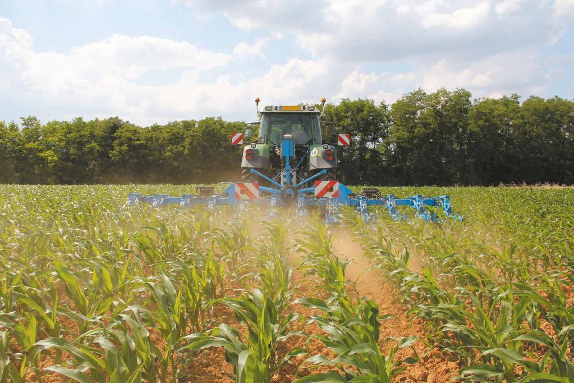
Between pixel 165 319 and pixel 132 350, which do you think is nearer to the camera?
pixel 132 350

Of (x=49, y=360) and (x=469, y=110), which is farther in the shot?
(x=469, y=110)

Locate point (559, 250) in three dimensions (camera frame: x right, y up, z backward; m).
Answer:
(2.88, -0.62, -4.34)

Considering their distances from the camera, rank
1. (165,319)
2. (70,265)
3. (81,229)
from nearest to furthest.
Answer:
(165,319) < (70,265) < (81,229)

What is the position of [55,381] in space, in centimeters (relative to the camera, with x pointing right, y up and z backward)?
(-127, -104, -225)

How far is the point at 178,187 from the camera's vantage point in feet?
59.3

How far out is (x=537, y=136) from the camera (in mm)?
36156

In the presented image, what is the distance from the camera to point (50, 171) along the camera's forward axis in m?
37.3

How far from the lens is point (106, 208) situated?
7.66m

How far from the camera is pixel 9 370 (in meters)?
1.89

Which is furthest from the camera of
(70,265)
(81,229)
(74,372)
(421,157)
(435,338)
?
(421,157)

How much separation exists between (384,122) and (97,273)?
125ft

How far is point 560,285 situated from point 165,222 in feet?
15.0

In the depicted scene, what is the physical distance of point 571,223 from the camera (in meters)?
6.33

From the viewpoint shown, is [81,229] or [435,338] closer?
[435,338]

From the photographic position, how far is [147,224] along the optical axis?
5.05m

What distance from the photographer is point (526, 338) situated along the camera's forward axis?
1.70m

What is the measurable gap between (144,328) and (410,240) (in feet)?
11.5

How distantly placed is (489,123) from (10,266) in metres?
39.5

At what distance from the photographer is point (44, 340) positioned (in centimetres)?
174

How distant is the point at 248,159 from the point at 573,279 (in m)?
5.83

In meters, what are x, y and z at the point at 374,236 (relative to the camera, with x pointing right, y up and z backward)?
(1.15, -0.59, -5.39)

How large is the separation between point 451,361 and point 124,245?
301 cm
